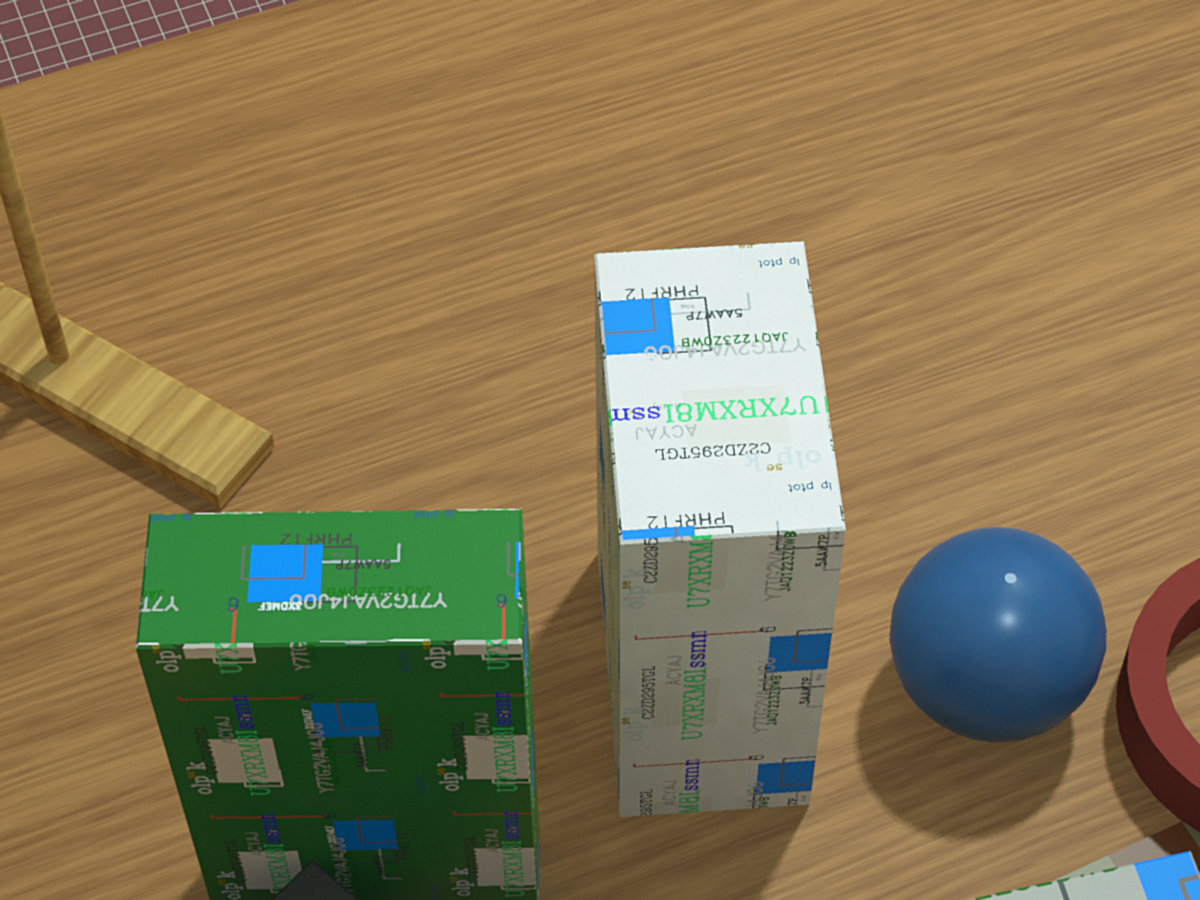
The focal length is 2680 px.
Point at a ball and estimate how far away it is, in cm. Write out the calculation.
Location: (998, 634)
Edge pixels: (894, 603), (1100, 666)
Size in the image = sqrt((1100 - 894)^2 + (666 - 603)^2) = 215 px
Physical size ≈ 6.5 cm
Depth = focal length * physical size / size in the image = 2680 * 6.5 / 215 = 81.0 cm
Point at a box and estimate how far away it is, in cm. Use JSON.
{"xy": [714, 525], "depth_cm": 70.5}
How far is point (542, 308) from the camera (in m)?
0.947
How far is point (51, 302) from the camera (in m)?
0.894
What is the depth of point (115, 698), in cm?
85.9
